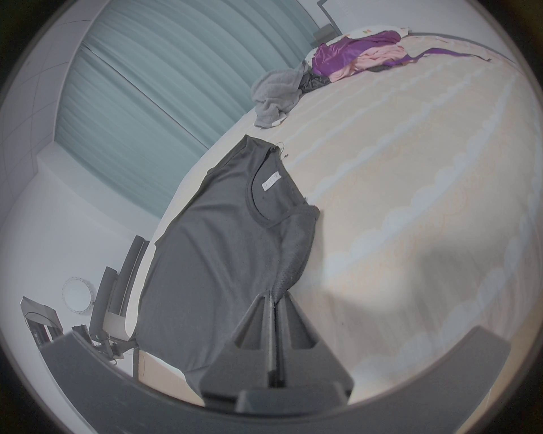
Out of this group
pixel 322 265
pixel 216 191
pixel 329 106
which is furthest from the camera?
pixel 216 191

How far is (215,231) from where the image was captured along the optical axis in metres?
0.231

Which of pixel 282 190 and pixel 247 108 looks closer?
pixel 282 190

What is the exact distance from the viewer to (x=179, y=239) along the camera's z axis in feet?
1.135

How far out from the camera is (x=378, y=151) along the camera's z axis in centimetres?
12.3

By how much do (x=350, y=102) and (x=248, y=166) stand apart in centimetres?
23.0

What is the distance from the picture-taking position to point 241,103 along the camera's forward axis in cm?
122.4

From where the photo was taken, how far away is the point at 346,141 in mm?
160

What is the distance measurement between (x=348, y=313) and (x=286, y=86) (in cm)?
51.8

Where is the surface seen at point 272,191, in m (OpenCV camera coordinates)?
(0.000, -0.034, 0.197)

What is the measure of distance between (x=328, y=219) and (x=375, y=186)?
2.01 inches

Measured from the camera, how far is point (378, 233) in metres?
0.092

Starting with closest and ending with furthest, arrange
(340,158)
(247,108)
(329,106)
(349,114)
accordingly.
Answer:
(340,158) < (349,114) < (329,106) < (247,108)

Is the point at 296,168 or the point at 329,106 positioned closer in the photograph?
the point at 296,168

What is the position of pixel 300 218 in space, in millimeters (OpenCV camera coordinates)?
(24, 2, 124)

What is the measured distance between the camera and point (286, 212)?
0.144 metres

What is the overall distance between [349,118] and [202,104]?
5.252ft

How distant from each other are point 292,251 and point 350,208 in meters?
0.062

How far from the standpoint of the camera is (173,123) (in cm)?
122.6

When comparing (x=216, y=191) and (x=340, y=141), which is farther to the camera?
(x=216, y=191)

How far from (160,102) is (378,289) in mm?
1960

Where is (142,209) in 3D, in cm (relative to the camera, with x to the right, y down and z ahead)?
(-209.6, -11.6, 189.1)

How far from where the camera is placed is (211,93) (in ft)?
3.597
